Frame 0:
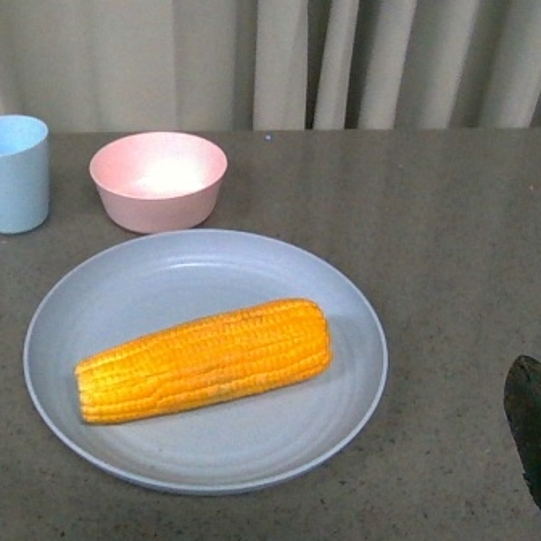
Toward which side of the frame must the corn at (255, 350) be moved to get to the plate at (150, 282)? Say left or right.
left

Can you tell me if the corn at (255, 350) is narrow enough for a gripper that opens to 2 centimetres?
No.

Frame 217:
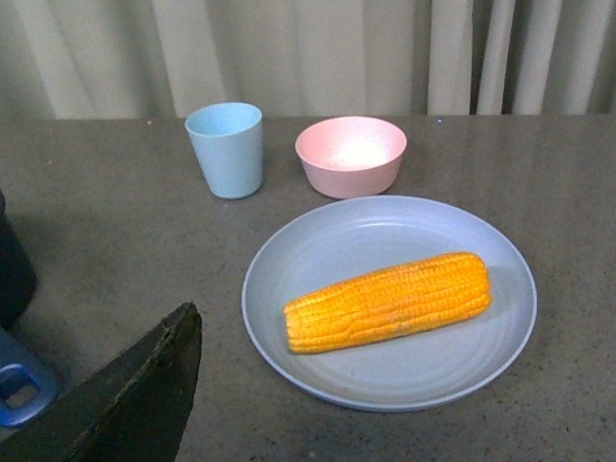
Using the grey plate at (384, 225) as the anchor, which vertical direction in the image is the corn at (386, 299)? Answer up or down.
down

